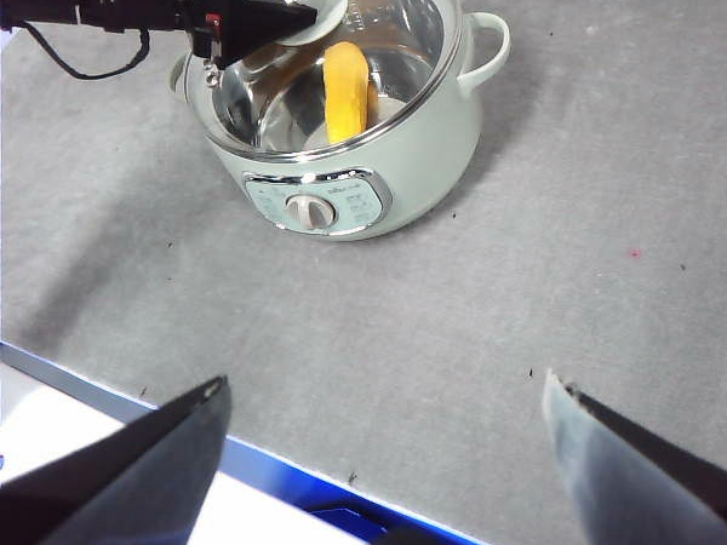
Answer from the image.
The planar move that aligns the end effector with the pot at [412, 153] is 1.2 cm to the right and 1.4 cm up.
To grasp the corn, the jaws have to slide left.
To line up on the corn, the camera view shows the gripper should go up.
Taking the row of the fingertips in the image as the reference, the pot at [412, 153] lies above it.
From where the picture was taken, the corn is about 49.3 cm away.
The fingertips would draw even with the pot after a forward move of 32.9 cm.
